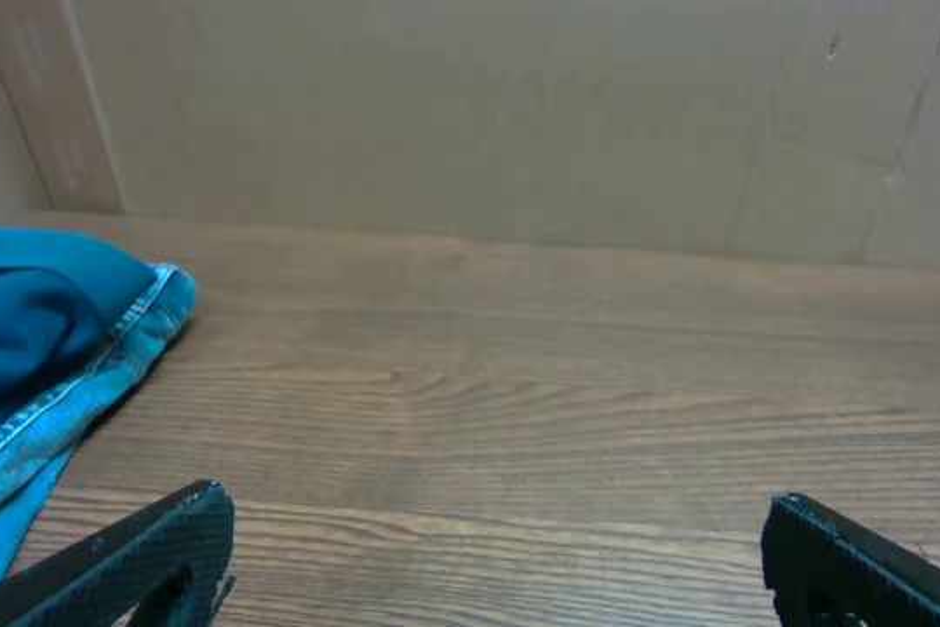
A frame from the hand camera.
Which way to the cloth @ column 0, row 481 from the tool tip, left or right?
left

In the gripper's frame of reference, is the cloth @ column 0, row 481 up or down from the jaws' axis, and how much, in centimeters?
12.0 cm down

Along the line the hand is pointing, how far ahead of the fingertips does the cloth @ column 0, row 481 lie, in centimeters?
roughly 13.6 cm

